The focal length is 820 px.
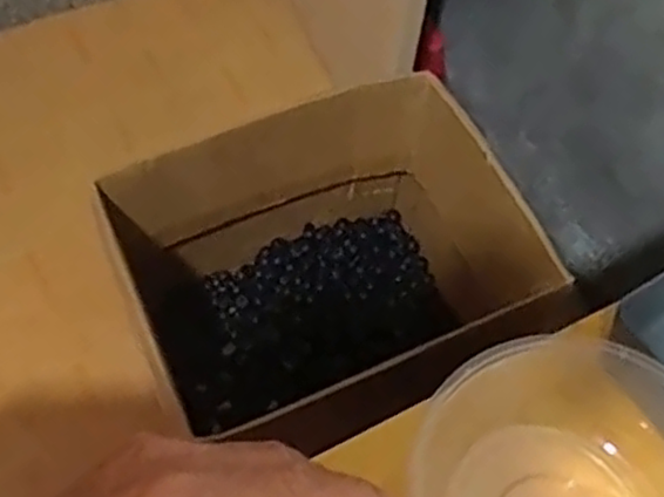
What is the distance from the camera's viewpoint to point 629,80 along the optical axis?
82.4 cm

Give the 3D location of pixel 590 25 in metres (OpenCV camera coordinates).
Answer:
(0.267, -0.231, 0.852)

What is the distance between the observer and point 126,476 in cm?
27.6

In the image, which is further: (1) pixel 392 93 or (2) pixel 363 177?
(2) pixel 363 177

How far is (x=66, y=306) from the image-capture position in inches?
36.49

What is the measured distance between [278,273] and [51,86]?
1.469 feet

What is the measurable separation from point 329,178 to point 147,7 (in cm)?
49.9

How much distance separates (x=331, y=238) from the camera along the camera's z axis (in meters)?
1.00

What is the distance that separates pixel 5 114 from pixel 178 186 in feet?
1.51

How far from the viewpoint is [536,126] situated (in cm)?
98.9

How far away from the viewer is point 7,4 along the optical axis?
1.26m

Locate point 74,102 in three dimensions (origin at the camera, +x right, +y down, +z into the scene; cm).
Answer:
(-36.0, -20.4, 114.2)

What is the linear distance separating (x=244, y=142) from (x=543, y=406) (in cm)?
46.2

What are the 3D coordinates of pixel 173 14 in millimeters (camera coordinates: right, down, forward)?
(-234, -344, 1206)

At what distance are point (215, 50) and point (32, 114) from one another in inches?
10.79

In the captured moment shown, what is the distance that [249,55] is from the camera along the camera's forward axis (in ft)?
3.93

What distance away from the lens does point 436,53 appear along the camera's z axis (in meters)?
1.12

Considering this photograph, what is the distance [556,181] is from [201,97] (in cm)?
51.5

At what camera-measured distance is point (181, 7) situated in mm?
1211
